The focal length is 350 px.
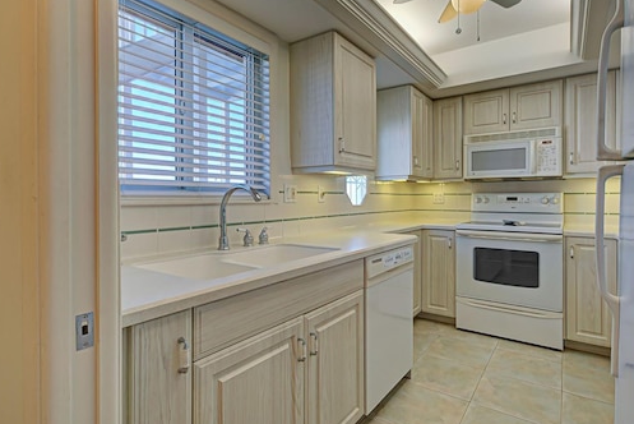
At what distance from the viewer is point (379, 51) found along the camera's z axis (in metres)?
2.31

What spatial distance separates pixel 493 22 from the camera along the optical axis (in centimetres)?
264

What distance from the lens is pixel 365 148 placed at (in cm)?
238

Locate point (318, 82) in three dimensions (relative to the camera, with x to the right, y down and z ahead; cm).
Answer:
(1, -80, 211)

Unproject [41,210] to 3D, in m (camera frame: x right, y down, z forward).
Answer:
(-0.45, 0.00, 0.58)

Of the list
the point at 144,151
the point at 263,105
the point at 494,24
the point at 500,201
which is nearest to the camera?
the point at 144,151

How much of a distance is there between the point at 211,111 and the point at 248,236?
666 mm

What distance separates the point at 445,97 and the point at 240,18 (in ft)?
7.52

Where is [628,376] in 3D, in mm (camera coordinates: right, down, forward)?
(621, 326, 682)

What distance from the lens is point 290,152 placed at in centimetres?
225

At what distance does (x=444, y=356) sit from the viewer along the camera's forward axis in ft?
8.29

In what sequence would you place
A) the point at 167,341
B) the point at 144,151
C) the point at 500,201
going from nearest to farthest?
1. the point at 167,341
2. the point at 144,151
3. the point at 500,201

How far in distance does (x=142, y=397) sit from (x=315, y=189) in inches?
70.1

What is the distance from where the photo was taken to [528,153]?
2880 mm

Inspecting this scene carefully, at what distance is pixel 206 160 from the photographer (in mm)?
1751

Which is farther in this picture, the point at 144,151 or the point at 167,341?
the point at 144,151

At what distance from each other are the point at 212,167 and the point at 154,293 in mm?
942

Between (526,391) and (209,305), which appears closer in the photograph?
(209,305)

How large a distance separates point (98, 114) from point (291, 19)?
5.18 ft

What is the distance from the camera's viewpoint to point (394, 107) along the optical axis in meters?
3.10

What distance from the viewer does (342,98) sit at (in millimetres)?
2128

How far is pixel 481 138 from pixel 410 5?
1.37 m
